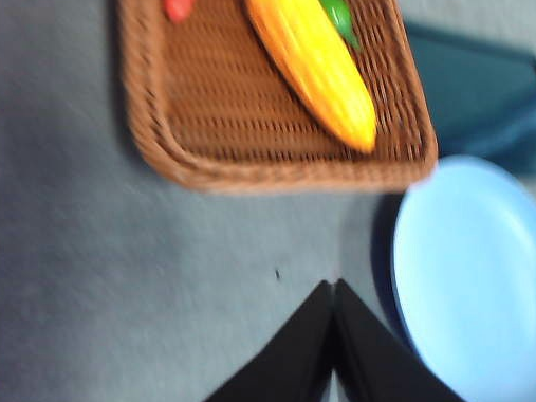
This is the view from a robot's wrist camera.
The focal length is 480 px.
To get the brown wicker basket near (158, 125) over to the corn near (310, 52), would it have to go right or left in the image? -> Right.
Does a 0.4m forward stroke of the gripper leave the fingertips short of the corn near (310, 52)? -> No.
Should the gripper move down or up in the image to stay away from the brown wicker basket near (158, 125)? -> Down.
Say whether the brown wicker basket near (158, 125) appears up or down from the corn near (310, 52) in the image. -> Down.
